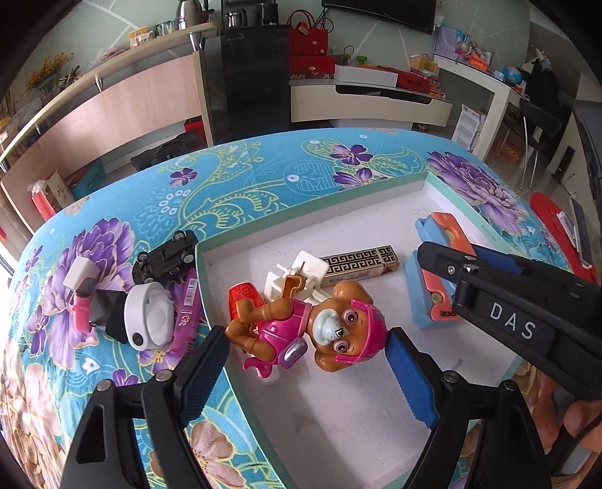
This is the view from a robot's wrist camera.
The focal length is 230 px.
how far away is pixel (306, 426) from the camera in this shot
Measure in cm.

12.9 centimetres

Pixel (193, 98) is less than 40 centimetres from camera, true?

no

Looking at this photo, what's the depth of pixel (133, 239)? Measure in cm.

21.9 centimetres

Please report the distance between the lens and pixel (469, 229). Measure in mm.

232 millimetres

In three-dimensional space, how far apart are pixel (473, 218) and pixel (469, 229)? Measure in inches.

0.6 inches

